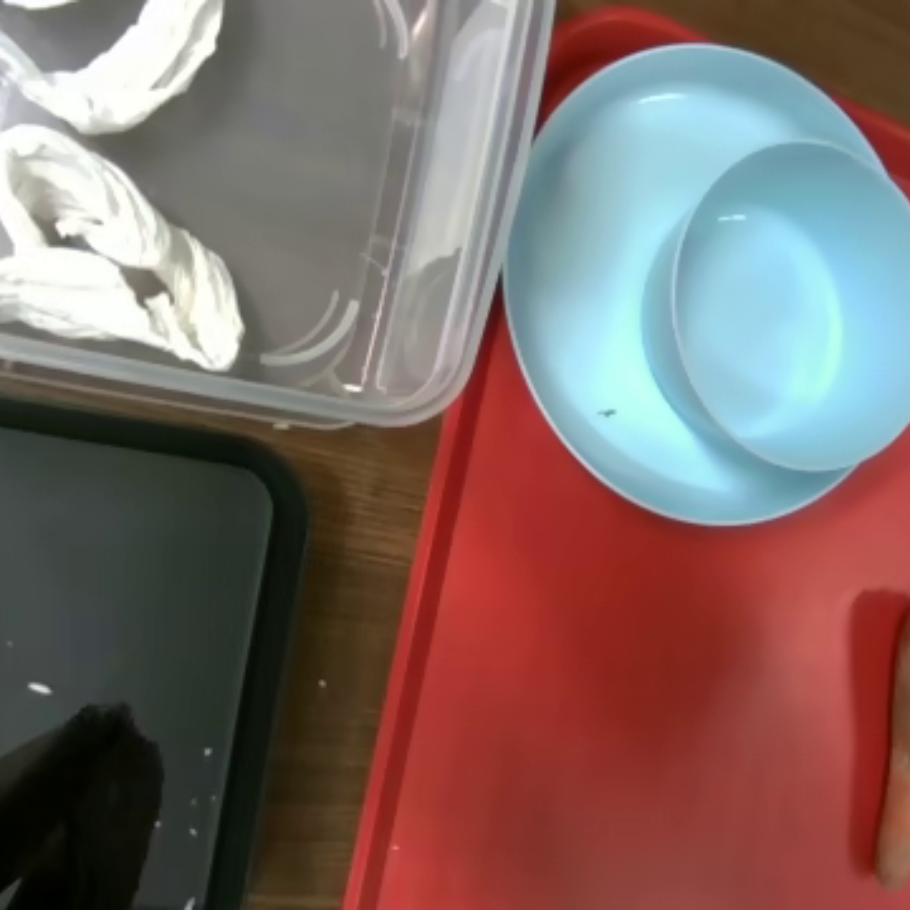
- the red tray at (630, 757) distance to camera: 12.8 inches
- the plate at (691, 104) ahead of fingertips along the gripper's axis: 11.2 inches
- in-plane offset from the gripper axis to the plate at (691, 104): 2.2 inches right, 2.2 inches up
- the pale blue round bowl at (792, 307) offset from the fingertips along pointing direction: 10.6 inches
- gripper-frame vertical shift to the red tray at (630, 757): 7.0 inches down
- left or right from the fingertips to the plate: right
